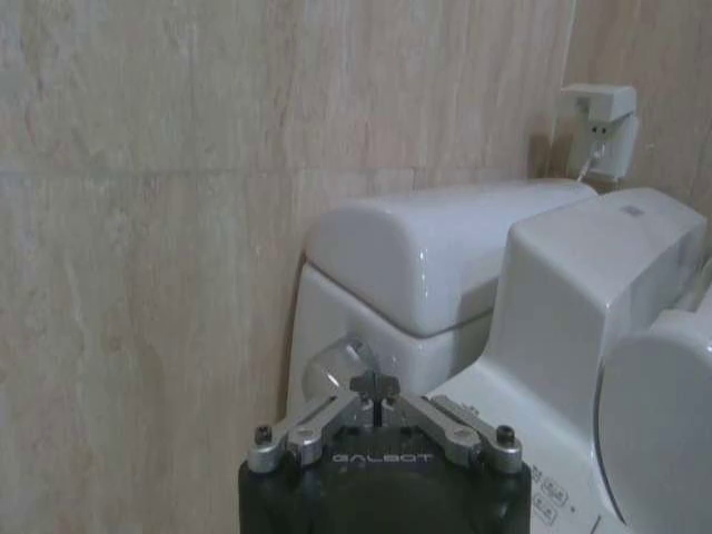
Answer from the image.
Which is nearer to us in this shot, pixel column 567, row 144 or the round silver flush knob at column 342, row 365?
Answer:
the round silver flush knob at column 342, row 365
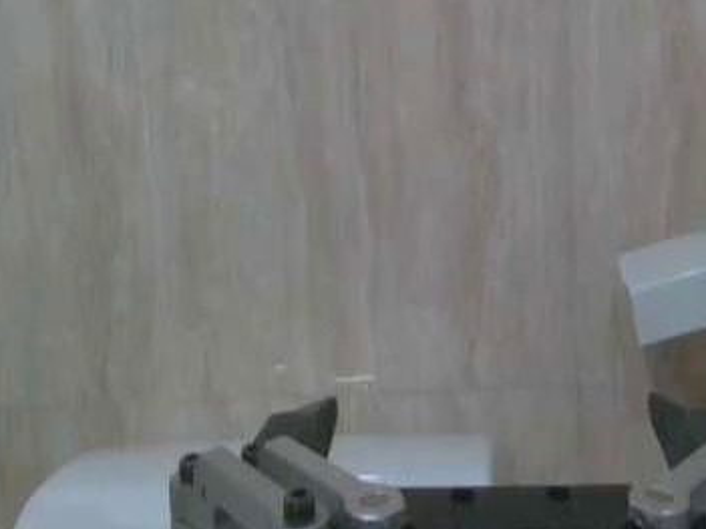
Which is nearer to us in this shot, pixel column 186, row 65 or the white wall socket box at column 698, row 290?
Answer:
the white wall socket box at column 698, row 290
